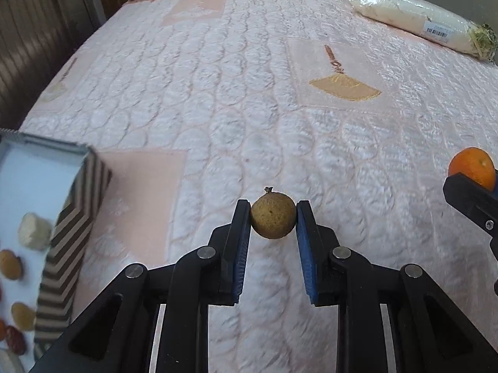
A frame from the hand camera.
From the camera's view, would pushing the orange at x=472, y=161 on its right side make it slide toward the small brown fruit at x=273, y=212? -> Yes
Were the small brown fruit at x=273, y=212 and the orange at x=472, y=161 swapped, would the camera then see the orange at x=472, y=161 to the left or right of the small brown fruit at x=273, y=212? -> Left
